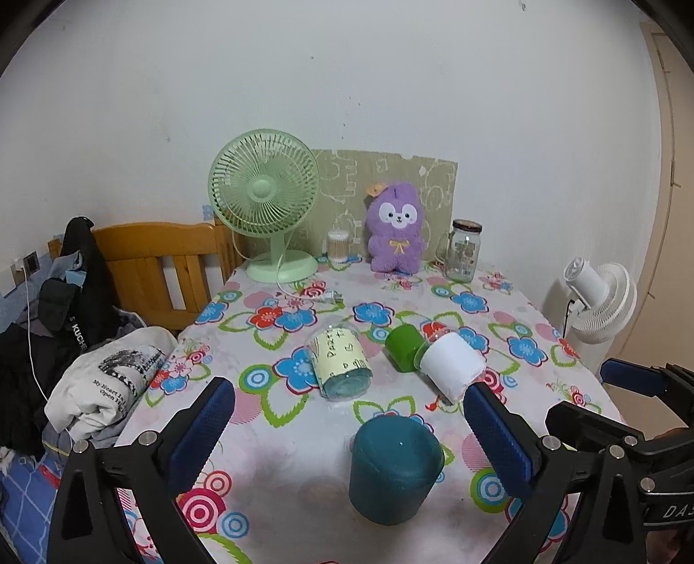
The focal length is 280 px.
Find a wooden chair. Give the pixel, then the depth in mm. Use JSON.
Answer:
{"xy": [164, 265], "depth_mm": 737}

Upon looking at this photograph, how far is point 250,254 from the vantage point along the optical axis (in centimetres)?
73.3

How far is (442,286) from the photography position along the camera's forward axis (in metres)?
0.61

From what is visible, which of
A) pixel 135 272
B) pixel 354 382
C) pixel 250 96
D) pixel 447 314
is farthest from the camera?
pixel 135 272

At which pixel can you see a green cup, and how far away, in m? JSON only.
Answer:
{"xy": [403, 353], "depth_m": 0.343}

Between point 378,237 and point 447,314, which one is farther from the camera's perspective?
point 378,237

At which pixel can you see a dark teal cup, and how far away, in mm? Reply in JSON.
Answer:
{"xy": [394, 468], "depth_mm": 137}

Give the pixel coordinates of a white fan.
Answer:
(602,301)

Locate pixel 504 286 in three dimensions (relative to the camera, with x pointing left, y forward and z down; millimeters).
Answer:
(-400, 627, 6)

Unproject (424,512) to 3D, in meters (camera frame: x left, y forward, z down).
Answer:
(-0.071, 0.180, 0.209)

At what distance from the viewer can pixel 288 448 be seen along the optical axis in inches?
9.75

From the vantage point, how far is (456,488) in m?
0.20

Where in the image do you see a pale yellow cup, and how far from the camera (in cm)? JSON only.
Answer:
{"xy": [342, 362], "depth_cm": 29.2}

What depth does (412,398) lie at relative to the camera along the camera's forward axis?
0.32 m

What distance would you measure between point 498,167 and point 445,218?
223mm

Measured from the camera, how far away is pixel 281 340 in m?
0.42

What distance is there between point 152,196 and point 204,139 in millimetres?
239

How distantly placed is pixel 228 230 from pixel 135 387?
1.462 ft

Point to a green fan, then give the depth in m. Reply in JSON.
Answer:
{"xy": [266, 202], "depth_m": 0.481}

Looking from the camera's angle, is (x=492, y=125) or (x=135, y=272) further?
(x=135, y=272)

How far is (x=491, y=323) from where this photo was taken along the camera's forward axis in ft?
1.54

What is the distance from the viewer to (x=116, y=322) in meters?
0.71

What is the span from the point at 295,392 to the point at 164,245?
0.64 meters
